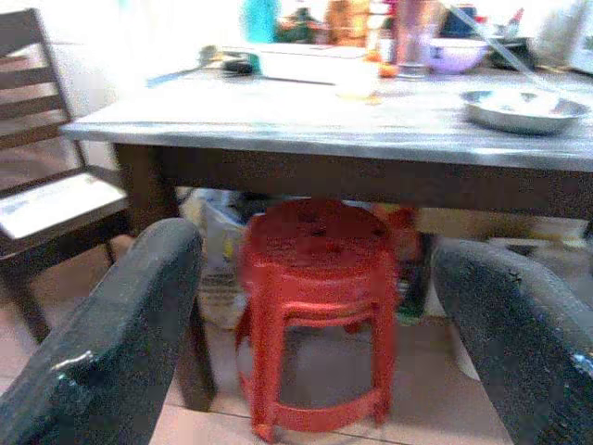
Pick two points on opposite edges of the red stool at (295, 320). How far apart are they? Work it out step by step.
Physical size ≈ 34.7 cm
Edge pixels: (242, 318), (394, 324)
Size in the image = sqrt((394 - 242)^2 + (324 - 318)^2) = 152 px
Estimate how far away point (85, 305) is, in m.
0.064
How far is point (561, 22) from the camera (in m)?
0.898
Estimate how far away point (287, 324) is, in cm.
68.3
